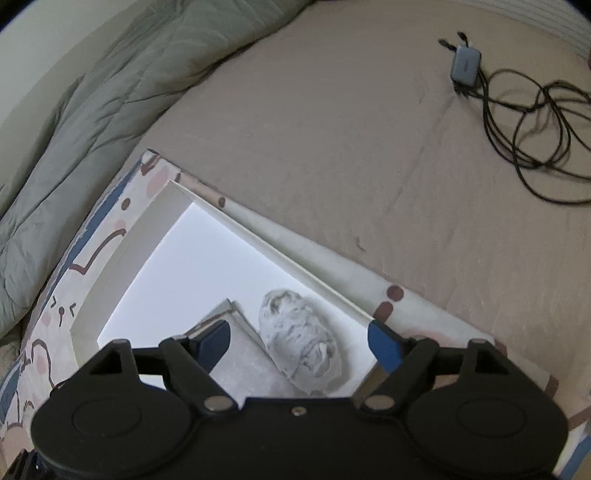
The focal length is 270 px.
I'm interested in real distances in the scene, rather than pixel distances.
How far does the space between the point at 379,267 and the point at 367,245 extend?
0.03 metres

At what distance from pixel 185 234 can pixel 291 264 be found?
18.3cm

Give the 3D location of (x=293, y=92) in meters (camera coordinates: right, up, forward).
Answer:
(-0.013, 0.281, 0.414)

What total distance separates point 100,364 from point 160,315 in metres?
0.24

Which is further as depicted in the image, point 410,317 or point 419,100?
point 419,100

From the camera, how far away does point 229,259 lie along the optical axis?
0.28 metres

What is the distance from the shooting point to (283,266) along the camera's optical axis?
243mm

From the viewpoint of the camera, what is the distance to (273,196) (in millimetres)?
319

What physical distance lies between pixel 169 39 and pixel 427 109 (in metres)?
0.71

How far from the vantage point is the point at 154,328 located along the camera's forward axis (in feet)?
0.91

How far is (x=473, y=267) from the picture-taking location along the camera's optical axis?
0.20 m

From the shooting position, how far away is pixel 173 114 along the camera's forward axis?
552mm

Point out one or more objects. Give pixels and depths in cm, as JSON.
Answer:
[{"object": "towel", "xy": [303, 340], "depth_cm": 17.8}, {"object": "packet", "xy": [240, 351], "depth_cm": 20.8}, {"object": "small grey adapter", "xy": [464, 61], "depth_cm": 26.9}, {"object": "tray", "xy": [122, 266], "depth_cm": 30.9}, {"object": "beige sheet", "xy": [332, 111], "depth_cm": 35.6}]

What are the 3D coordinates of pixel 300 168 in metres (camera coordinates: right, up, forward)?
(0.000, 0.107, 0.325)

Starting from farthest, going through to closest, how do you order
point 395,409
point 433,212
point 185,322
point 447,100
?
1. point 447,100
2. point 185,322
3. point 433,212
4. point 395,409

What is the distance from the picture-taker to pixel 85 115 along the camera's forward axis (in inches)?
18.58

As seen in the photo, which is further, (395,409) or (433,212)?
(433,212)

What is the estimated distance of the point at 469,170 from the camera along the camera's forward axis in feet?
0.81
